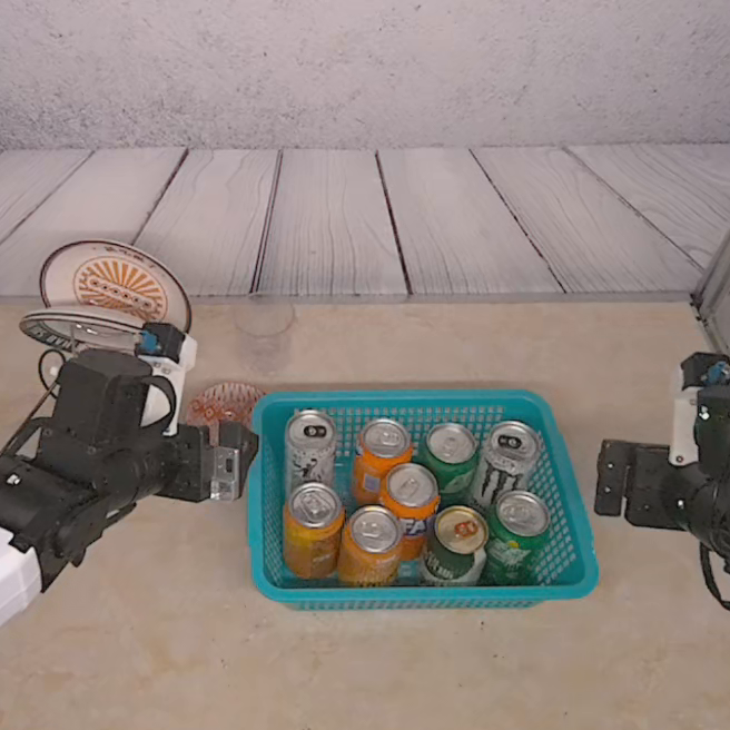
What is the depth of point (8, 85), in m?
1.01
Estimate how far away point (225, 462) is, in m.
0.70
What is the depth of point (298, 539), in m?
0.88
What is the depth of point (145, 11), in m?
0.94
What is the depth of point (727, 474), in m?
0.58
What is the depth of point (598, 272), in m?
1.24
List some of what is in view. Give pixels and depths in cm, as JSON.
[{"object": "clear glass cup", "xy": [268, 323], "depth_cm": 112.6}]
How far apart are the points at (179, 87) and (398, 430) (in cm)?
48.4
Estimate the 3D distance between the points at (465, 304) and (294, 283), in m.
0.26
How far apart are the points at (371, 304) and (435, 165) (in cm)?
24.3
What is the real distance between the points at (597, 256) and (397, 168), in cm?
34.6
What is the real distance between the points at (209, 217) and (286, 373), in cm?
23.9
